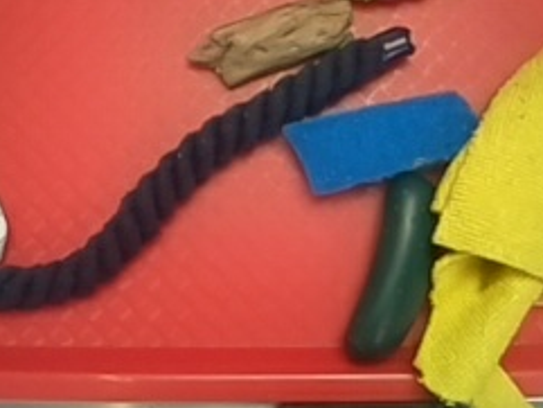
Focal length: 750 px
[request] To make the wood chip at pixel (273, 41)'s bounding box enclose the blue sponge as well, do you extend it on the left or right side?
[reply] Right
[request] Which way should I push the blue sponge to get it farther from the wood chip at pixel (273, 41): left or right, from the camera's view?
[reply] Right
[request] Which is nearer to bumping into the top border of the picture: the blue sponge or the wood chip at pixel (273, 41)?
[reply] The wood chip
